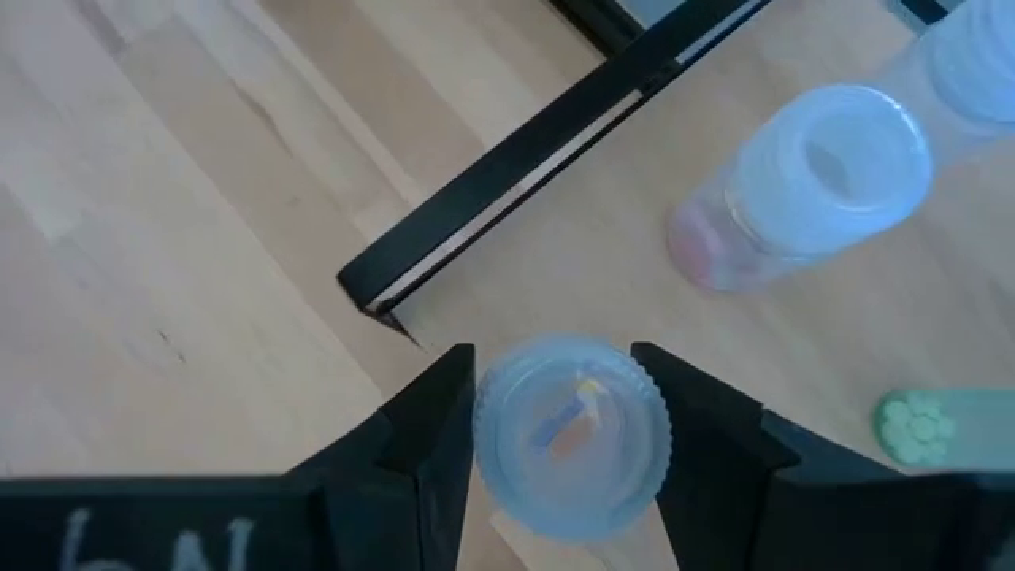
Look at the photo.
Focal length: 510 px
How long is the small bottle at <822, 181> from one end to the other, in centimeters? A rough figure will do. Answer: 7 cm.
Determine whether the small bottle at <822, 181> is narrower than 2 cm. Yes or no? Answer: No.
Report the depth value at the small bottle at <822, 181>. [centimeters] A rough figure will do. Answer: 10 cm.
